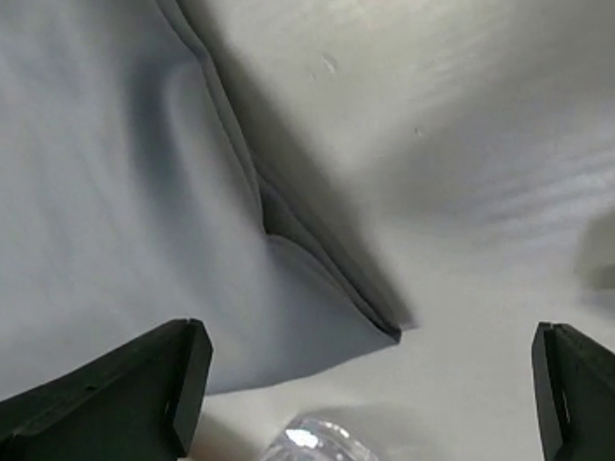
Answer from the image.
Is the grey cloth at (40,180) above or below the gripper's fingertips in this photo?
Above.

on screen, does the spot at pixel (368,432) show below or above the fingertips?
Below.

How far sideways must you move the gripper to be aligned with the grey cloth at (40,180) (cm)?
11.3 cm to the left.

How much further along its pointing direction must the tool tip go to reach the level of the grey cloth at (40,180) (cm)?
8.2 cm.

